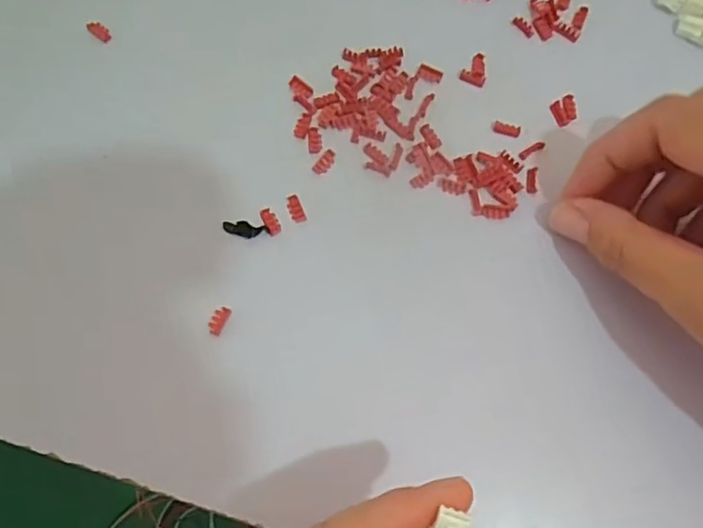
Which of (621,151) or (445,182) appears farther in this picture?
(445,182)

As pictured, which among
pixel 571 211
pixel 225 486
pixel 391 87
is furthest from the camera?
pixel 391 87

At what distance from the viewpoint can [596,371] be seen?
0.241 meters

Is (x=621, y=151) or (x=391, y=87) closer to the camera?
(x=621, y=151)

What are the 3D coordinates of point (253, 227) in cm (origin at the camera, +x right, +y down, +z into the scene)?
(-3.8, -1.4, 23.6)

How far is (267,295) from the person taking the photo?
0.761 ft

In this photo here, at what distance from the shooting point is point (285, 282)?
0.235 metres

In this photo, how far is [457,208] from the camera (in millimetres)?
249

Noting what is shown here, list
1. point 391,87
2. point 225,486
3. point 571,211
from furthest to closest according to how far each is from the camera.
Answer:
point 391,87, point 571,211, point 225,486

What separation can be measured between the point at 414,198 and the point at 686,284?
99 millimetres

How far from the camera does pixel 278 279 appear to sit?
234 millimetres

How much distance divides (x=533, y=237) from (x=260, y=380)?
118 millimetres

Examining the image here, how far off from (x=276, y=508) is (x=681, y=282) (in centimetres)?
15.3

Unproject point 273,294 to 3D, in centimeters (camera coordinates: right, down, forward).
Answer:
(-2.9, 1.1, 23.2)

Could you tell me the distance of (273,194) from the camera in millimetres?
243

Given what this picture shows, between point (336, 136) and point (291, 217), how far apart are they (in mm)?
39

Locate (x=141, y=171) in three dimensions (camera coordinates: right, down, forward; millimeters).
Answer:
(-85, -37, 249)

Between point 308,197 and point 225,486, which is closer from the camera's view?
point 225,486

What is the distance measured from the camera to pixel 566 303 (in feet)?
0.792

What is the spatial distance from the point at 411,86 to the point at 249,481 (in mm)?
168

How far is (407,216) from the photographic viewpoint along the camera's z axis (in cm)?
24.8

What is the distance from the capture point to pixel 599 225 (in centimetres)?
22.8
